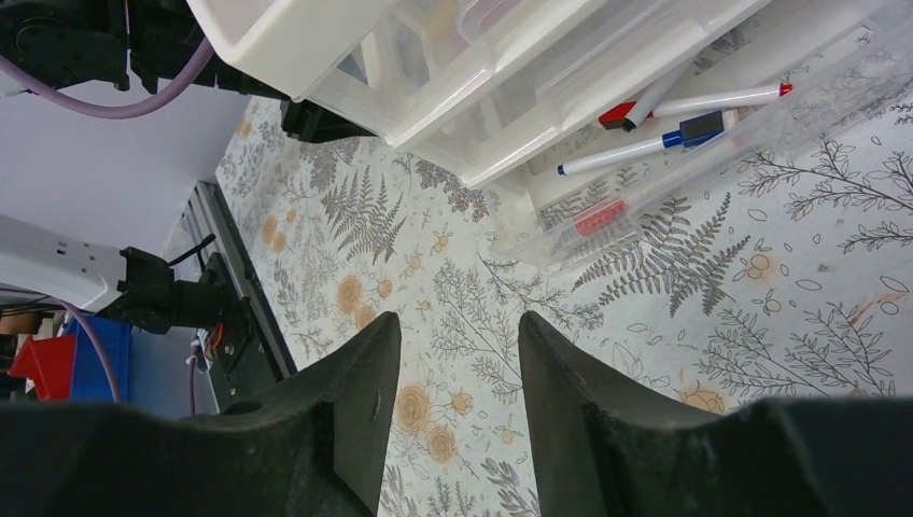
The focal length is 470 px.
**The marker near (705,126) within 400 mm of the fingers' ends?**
yes

